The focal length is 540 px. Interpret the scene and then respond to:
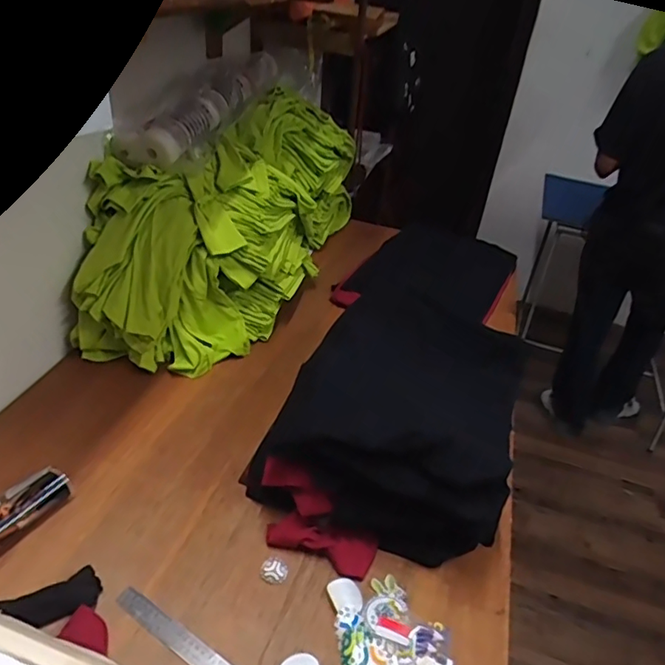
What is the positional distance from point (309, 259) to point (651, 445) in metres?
1.745

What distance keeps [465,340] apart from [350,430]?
0.501 metres

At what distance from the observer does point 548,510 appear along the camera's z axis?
1.859 m

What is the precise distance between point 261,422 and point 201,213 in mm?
410

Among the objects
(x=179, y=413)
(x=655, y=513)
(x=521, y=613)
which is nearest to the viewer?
(x=179, y=413)

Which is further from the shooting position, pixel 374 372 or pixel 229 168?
pixel 374 372

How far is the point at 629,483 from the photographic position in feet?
6.702

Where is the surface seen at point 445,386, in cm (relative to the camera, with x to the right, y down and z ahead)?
(24.8, 11.8, 118.0)

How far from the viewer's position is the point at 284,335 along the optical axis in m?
1.210

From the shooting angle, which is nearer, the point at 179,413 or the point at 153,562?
the point at 153,562

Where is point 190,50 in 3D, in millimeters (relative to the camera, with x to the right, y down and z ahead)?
(-345, -685, 1303)

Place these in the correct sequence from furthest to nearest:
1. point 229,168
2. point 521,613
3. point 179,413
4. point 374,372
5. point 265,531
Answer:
point 521,613 > point 374,372 > point 229,168 > point 179,413 > point 265,531

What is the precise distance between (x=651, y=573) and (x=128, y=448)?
168.5 centimetres

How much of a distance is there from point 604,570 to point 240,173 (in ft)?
5.280

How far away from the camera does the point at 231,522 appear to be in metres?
0.829

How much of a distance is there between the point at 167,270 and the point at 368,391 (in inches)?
20.55

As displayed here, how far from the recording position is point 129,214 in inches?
40.19

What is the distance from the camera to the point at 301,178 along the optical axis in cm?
138.5

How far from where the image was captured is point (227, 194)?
1.081 meters

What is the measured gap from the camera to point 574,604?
1.592m

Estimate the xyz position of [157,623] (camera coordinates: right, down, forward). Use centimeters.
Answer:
(-22.8, 38.0, 70.1)

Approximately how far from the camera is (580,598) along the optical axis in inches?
63.48

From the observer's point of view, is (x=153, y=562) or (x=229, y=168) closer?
(x=153, y=562)
